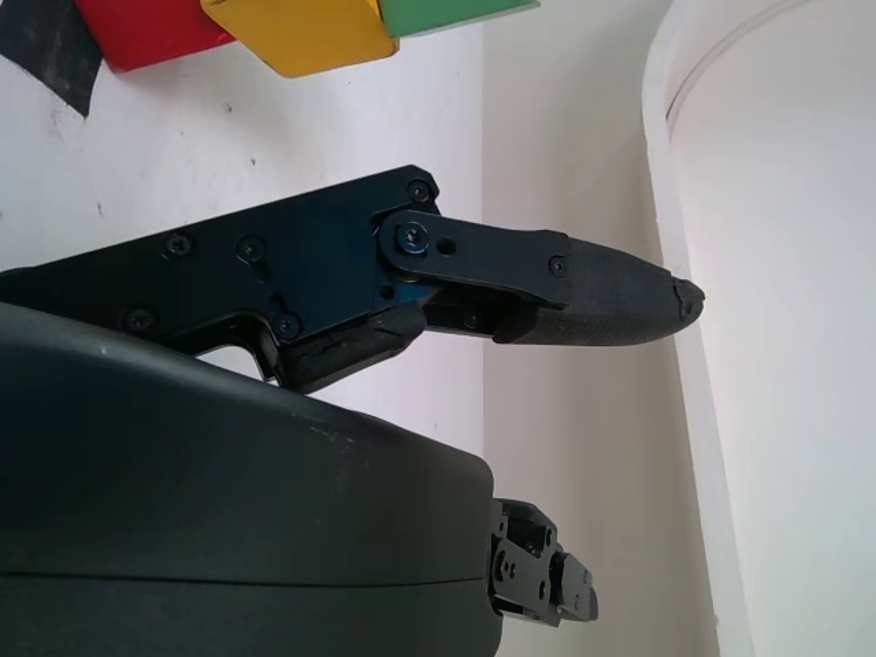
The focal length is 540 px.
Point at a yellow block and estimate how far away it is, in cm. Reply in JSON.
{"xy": [305, 37], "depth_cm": 17.2}
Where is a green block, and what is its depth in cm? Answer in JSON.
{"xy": [397, 19], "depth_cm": 16.9}
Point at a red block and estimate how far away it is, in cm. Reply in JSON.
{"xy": [138, 33], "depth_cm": 16.8}
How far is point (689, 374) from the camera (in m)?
0.655
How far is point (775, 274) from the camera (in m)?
0.812
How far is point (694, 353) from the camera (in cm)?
66.2
